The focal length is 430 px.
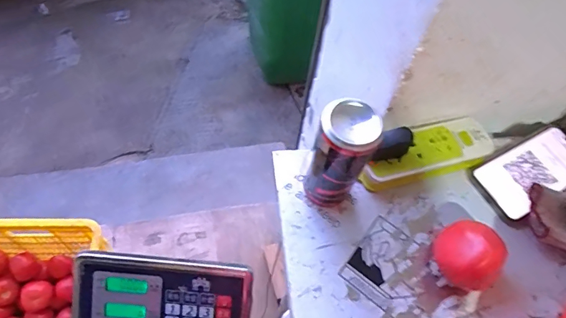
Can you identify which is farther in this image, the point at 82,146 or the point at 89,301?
the point at 82,146

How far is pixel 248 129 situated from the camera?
1834 mm

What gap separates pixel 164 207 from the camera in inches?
56.73

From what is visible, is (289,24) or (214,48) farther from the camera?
(214,48)

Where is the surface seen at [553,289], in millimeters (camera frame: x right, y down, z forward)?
(280, 135, 457)

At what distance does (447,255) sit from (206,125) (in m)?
1.484

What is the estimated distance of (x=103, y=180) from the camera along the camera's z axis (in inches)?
59.94

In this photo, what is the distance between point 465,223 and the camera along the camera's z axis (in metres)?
0.438

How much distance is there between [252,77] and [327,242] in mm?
1525

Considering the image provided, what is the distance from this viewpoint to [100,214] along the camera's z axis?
1460mm

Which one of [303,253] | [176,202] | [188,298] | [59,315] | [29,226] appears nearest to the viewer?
[303,253]

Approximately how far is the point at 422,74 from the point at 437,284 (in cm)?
21.5

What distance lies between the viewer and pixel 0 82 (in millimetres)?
2170

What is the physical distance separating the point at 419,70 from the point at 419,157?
0.349 ft

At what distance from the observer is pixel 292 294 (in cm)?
42.8

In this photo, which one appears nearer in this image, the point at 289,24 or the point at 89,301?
the point at 89,301

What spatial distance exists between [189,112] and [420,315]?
1.566 meters

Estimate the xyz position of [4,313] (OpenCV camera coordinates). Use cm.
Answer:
(-69.1, 38.4, 106.2)

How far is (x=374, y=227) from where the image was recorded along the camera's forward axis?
469 mm

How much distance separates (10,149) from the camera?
1.801 m

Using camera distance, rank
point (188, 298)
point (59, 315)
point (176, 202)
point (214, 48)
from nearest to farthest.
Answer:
1. point (188, 298)
2. point (59, 315)
3. point (176, 202)
4. point (214, 48)

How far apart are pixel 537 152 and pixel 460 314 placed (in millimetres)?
224

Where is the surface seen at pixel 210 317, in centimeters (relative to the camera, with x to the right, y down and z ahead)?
(-9.4, 20.5, 56.0)
